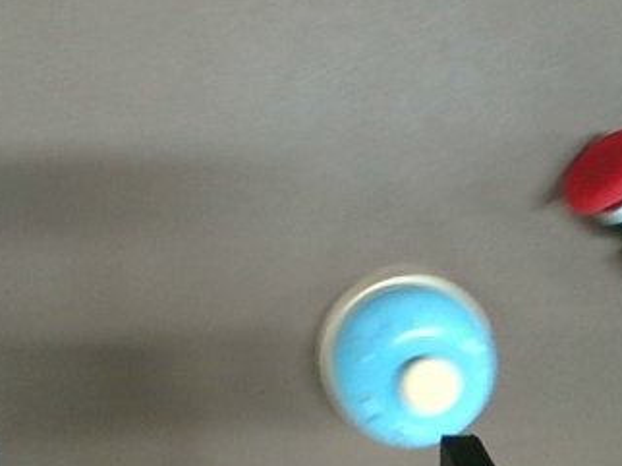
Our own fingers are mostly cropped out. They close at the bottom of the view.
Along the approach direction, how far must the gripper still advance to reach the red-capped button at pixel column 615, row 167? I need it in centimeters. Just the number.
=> 10.8
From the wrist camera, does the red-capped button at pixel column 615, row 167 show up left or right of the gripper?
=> right
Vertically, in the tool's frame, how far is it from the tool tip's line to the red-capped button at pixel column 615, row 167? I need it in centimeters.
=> 5.2 up
